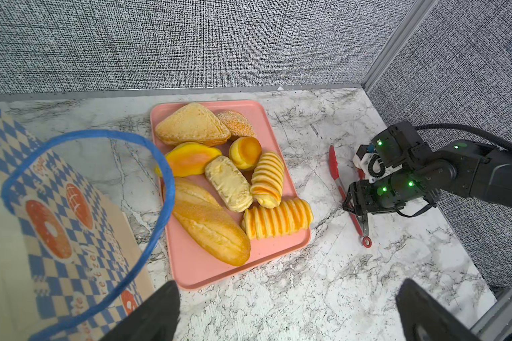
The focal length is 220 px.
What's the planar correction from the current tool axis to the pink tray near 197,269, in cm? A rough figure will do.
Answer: left 15; down 23
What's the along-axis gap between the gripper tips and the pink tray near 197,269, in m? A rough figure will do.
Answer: 0.20
